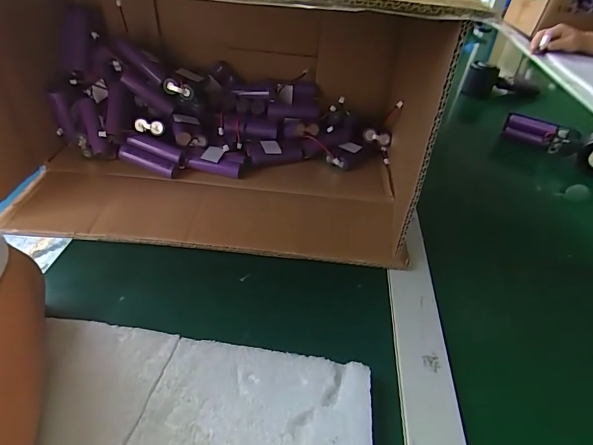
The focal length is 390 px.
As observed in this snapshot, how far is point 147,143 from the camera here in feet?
1.47

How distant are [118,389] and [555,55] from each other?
121.7 centimetres

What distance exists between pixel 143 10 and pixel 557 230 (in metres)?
0.65

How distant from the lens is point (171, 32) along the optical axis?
0.48 metres

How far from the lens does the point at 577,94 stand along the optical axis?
883 millimetres

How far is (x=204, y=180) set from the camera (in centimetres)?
45.5

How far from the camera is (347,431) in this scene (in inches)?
9.68

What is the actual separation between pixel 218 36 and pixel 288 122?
0.13 meters

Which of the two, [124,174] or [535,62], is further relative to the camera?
[535,62]

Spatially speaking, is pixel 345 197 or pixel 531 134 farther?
pixel 531 134

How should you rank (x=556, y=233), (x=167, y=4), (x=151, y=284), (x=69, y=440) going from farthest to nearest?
(x=556, y=233) > (x=167, y=4) > (x=151, y=284) > (x=69, y=440)

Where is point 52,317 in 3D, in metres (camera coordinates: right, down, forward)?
(-0.186, 0.072, 0.299)

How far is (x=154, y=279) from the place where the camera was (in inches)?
13.56

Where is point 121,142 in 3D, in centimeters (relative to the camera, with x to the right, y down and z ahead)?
(-20.0, -9.1, 44.9)

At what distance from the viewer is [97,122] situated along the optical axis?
44.0 cm

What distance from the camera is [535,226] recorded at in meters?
0.62

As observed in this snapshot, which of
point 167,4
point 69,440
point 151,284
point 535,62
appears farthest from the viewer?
point 535,62

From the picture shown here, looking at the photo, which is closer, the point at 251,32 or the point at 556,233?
the point at 251,32

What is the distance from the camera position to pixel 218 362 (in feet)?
0.90

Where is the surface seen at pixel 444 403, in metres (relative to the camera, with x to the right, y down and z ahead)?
(0.104, 0.128, 0.278)

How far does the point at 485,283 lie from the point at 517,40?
967 mm

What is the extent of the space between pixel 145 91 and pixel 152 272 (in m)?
0.23

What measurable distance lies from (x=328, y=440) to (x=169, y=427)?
97 mm
